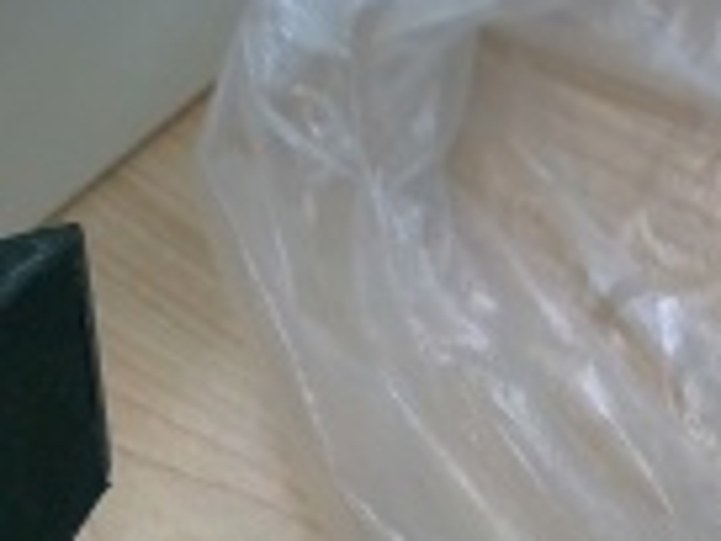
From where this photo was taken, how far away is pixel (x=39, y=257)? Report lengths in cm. 8.8 cm
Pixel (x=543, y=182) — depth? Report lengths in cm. 22.4 cm
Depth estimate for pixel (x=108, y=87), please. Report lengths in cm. 21.1 cm
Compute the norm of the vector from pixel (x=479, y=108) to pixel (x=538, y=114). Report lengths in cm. 1.2 cm
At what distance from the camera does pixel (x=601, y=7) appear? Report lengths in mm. 235 mm
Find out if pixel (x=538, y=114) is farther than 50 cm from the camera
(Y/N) N
